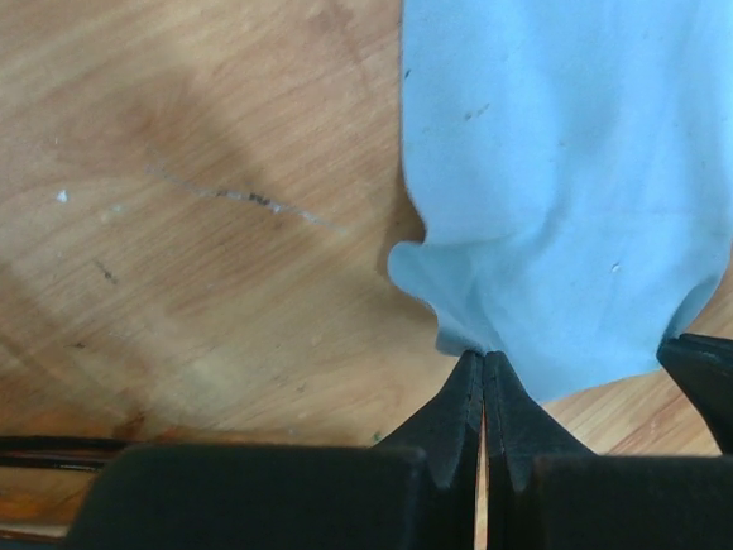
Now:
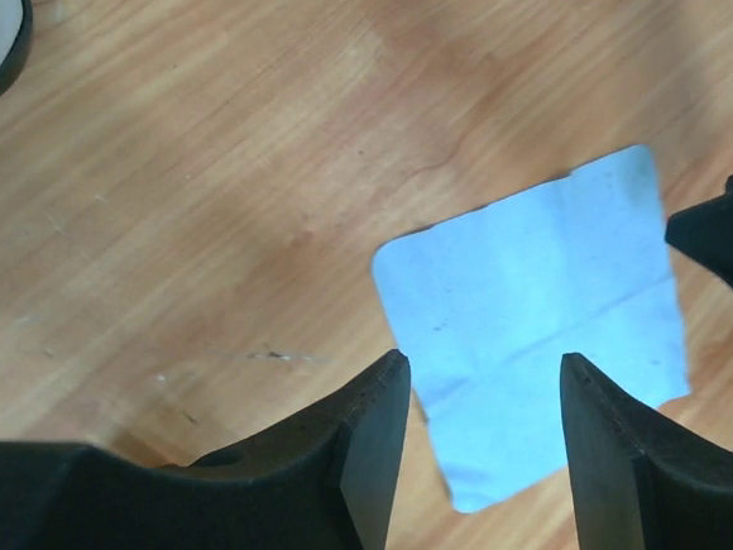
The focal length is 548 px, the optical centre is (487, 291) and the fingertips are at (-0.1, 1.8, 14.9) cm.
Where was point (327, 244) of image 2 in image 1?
[370, 40]
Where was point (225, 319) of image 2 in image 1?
[187, 119]
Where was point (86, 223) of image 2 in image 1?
out of view
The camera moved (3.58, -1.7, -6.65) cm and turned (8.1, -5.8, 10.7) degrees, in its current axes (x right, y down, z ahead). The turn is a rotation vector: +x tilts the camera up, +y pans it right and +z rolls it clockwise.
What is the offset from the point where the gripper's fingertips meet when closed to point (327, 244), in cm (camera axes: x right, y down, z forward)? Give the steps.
Match in image 1: (370, 40)
Lens distortion: small
Corrected for the turn = (370, 40) rotated by (-8.1, 5.8, -10.7) degrees = (397, 151)
Shift in y = 151 − 244 = -93 px
Pixels from centre = 151 − 291 = -140 px
Depth = (focal length × move down − pixels from centre × move ahead) / shift = (548 × (-1.7) − (-140) × (-6.65)) / (-93) = (-931.6 − 931) / (-93) = -1862.6 / (-93) = 20.0 cm
Right of the camera = (x − centre x) × depth / focal length = (327 − 487) × 20.0 / 548 = -5.8 cm
Down from the camera = (y − centre y) × depth / focal length = (244 − 291) × 20.0 / 548 = -1.7 cm
From the fingertips = (right, down, depth) − fingertips = (-5.8, -1.7, 20.0) − (-0.1, 1.8, 14.9) = (-5.7, -3.5, 5.1) cm
Between the fingers? no
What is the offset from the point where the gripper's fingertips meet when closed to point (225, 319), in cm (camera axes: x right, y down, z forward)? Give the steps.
Match in image 1: (187, 119)
Lens distortion: small
Corrected for the turn = (187, 119) rotated by (-8.1, 5.8, -10.7) degrees = (245, 256)
Shift in y = 256 − 319 = -63 px
Pixels from centre = 256 − 291 = -35 px
Depth = (focal length × move down − pixels from centre × move ahead) / shift = (548 × (-1.7) − (-35) × (-6.65)) / (-63) = (-931.6 − 232.75) / (-63) = -1164.35 / (-63) = 18.5 cm
Right of the camera = (x − centre x) × depth / focal length = (225 − 487) × 18.5 / 548 = -8.8 cm
Down from the camera = (y − centre y) × depth / focal length = (319 − 291) × 18.5 / 548 = 0.9 cm
From the fingertips = (right, down, depth) − fingertips = (-8.8, 0.9, 18.5) − (-0.1, 1.8, 14.9) = (-8.7, -0.9, 3.6) cm
Between the fingers? no
